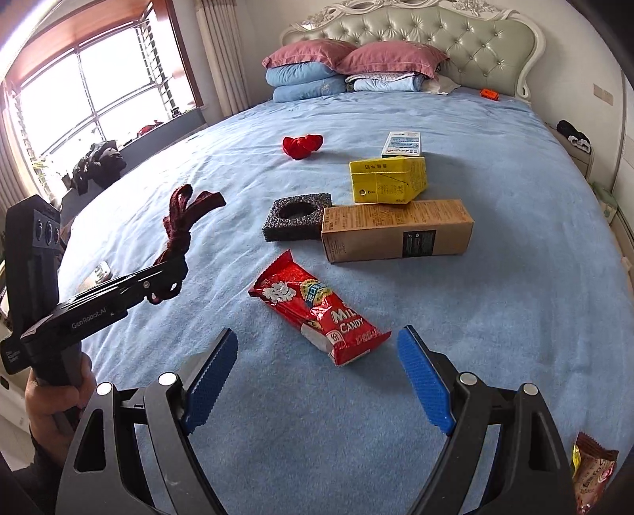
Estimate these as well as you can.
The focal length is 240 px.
1. Work out how far the spot at x=249, y=375 is from the camera's viewpoint.
[1] 40 centimeters
[2] 24 centimeters
[3] 9 centimeters
[4] 15 centimeters
[4]
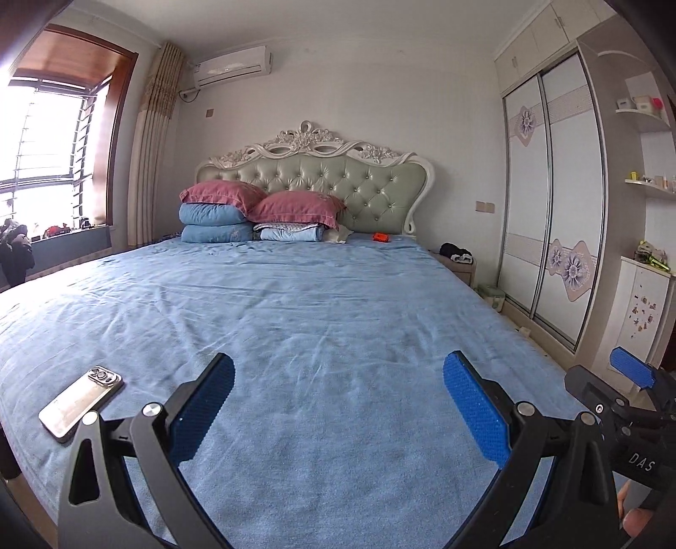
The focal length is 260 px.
2. Work out how far the spot at x=238, y=412 is from the camera's viewpoint.
[1] 4 centimeters
[2] 25 centimeters
[3] 8 centimeters
[4] 14 centimeters
[2]
